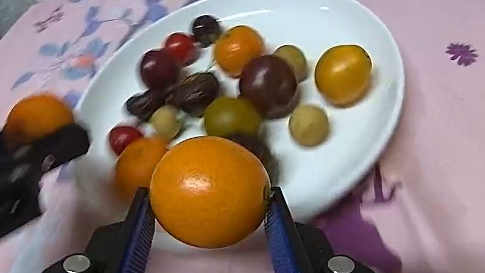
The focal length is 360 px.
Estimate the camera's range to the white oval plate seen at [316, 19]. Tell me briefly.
11.5 in or so.
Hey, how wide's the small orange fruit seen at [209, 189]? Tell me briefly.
About 1.5 in, judging by the image.
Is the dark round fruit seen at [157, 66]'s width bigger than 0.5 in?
Yep
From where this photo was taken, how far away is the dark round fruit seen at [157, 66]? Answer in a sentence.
The camera is 11.4 in from the dark round fruit seen at [157, 66].
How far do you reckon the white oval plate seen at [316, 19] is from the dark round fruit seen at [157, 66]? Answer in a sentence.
I'd say 5.5 in.
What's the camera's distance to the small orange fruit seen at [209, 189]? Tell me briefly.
Somewhere near 4.1 in.
